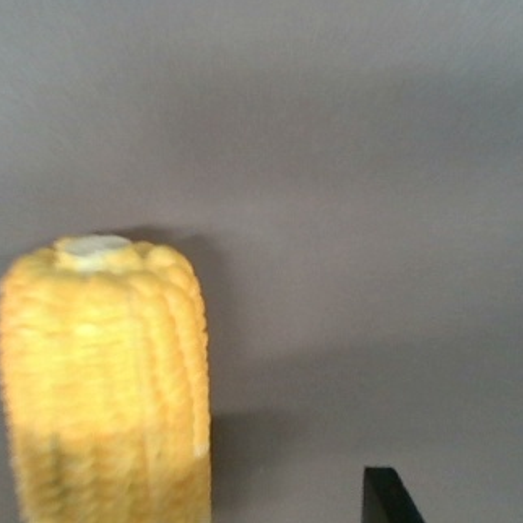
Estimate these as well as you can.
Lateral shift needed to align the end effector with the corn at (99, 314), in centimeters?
Approximately 1.7 cm left.
